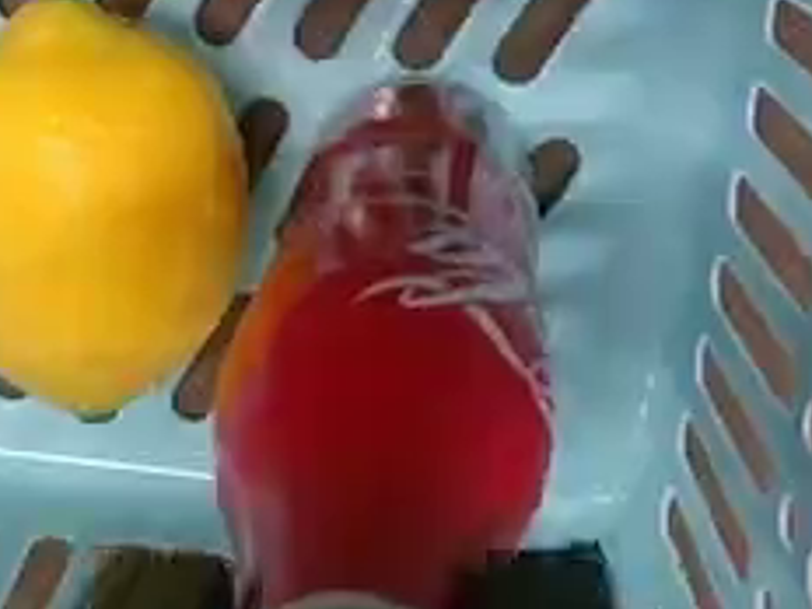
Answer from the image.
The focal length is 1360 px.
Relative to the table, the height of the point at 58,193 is 6.1 cm.
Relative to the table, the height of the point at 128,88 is 5.1 cm.
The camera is 29.0 cm above the table.
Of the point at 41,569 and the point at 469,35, the point at 469,35 is lower.
